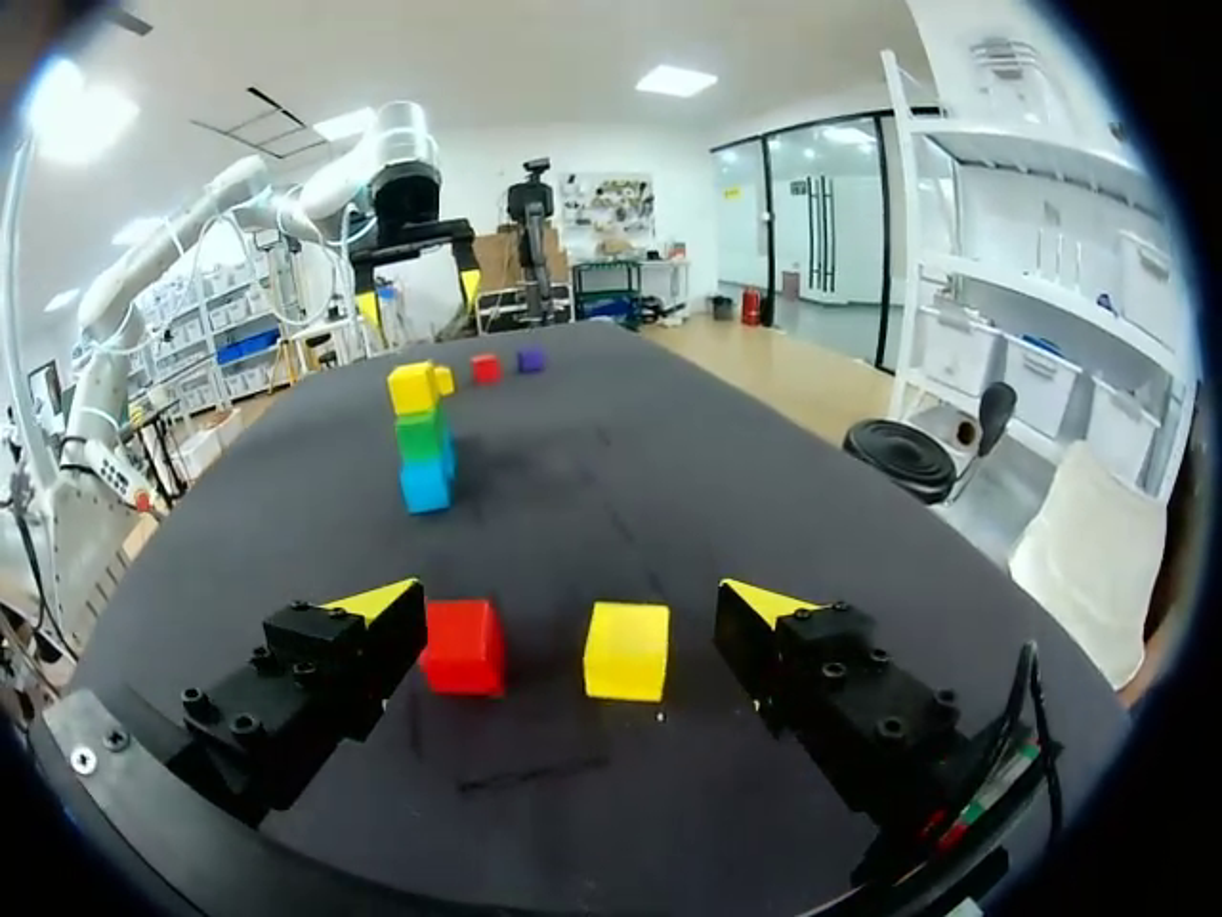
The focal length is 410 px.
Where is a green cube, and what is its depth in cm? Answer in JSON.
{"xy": [417, 430], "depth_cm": 26.4}
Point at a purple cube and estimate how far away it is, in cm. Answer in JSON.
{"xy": [531, 362], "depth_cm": 54.4}
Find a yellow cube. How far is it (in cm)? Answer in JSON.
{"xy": [631, 635], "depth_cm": 13.8}
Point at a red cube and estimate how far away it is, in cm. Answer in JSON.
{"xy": [464, 654], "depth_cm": 13.3}
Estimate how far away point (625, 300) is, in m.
4.309
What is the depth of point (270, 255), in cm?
293.8
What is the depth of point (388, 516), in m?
0.263
